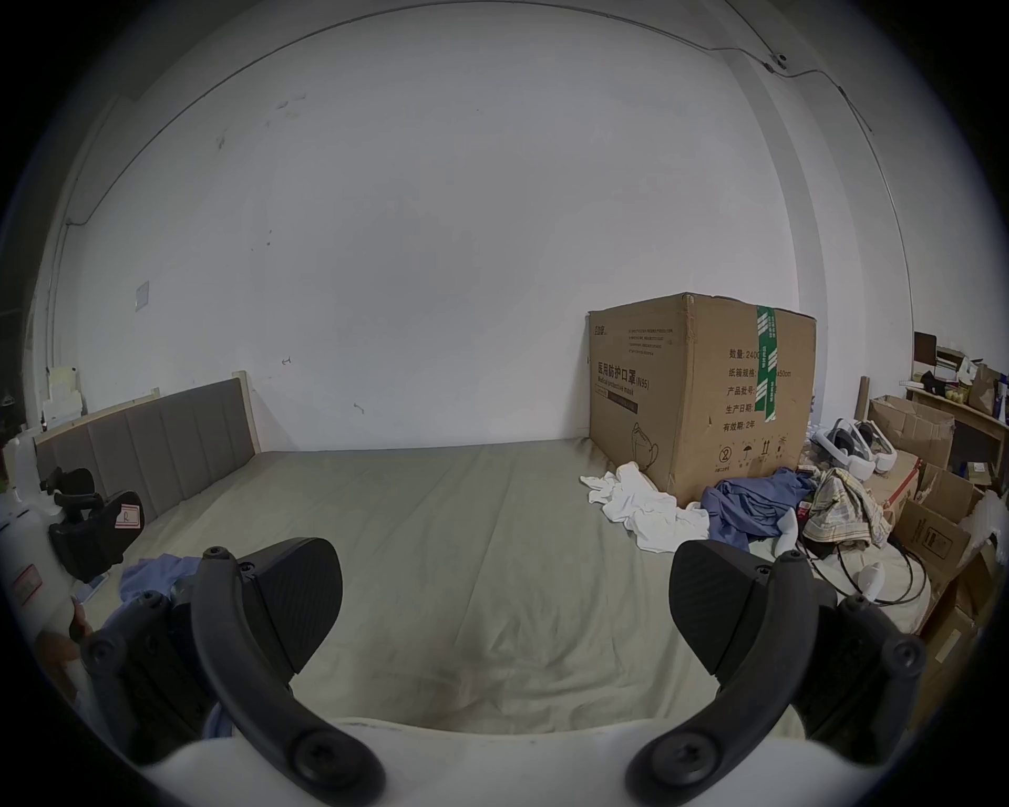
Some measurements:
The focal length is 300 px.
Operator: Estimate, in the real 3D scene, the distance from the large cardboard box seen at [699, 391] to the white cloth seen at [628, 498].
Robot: Close to 28.3 cm.
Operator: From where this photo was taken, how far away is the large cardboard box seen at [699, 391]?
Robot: That's 53.4 cm.
